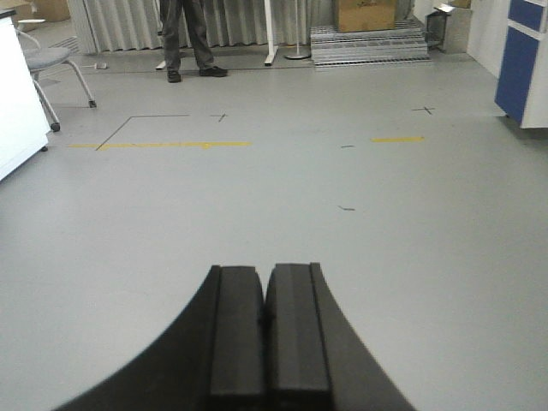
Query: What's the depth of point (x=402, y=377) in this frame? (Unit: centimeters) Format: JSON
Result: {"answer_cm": 107.5}
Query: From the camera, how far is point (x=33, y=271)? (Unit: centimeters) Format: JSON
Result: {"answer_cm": 154.4}
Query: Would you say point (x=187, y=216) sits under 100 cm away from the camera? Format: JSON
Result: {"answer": false}
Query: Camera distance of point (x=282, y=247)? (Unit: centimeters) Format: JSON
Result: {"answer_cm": 154.7}
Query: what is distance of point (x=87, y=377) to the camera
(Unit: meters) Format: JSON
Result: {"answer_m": 1.138}
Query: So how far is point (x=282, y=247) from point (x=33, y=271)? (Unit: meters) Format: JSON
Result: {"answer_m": 0.907}
